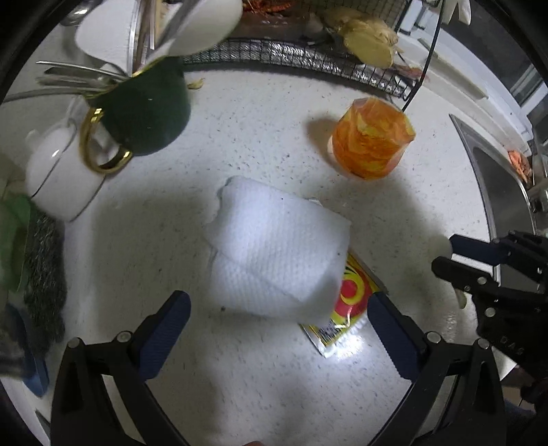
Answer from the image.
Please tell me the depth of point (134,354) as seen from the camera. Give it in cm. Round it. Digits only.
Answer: 5
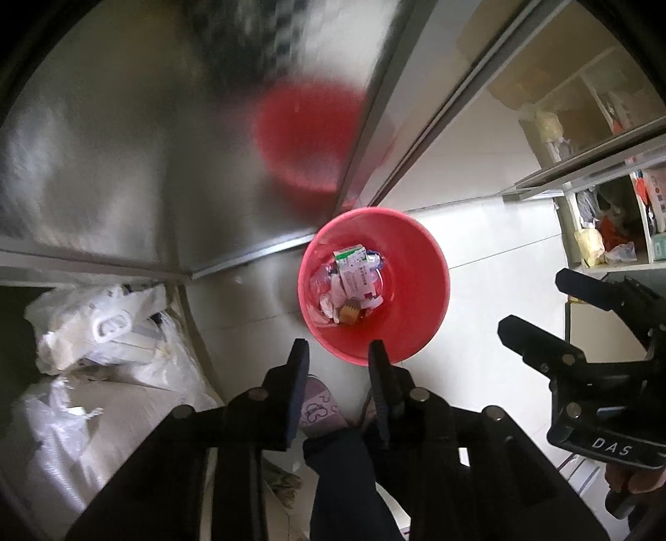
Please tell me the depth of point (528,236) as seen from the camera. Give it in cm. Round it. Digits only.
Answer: 55
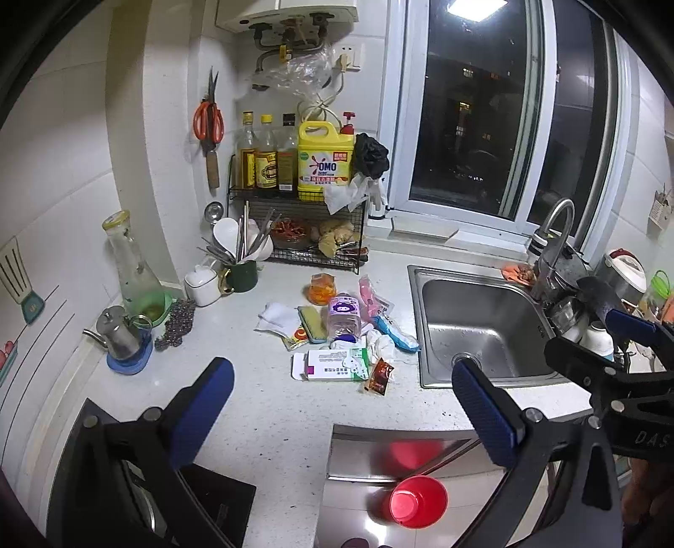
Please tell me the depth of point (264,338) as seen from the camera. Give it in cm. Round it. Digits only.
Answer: 47
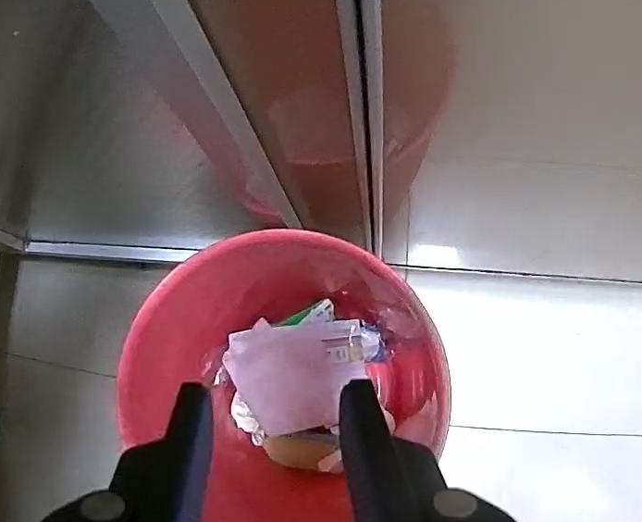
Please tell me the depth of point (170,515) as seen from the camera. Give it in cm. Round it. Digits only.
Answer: 7
